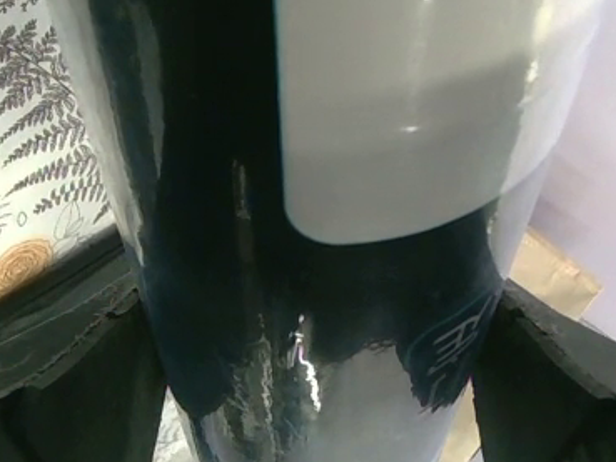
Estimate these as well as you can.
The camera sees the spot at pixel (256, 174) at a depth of 7.2 cm.
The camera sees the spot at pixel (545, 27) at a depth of 6.7 cm.
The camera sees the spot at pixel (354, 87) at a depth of 6.4 cm.
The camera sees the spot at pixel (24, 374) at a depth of 8.2 cm.
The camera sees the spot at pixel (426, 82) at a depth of 6.5 cm.
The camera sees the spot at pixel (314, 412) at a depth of 10.4 cm.
